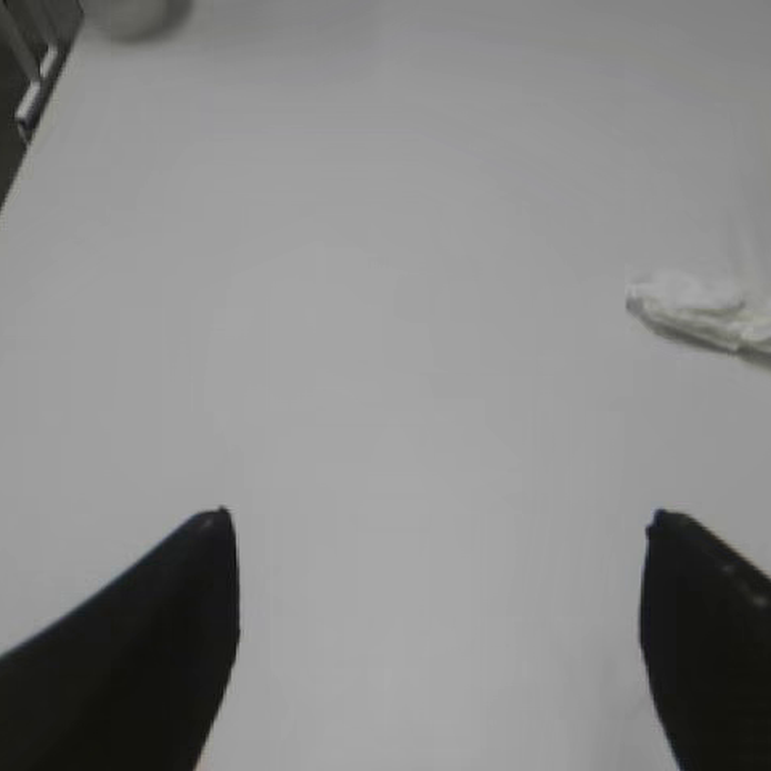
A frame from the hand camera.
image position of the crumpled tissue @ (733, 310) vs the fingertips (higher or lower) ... higher
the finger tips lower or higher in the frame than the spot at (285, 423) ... lower
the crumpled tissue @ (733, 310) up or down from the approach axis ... down
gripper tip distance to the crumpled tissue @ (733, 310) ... 34.4cm
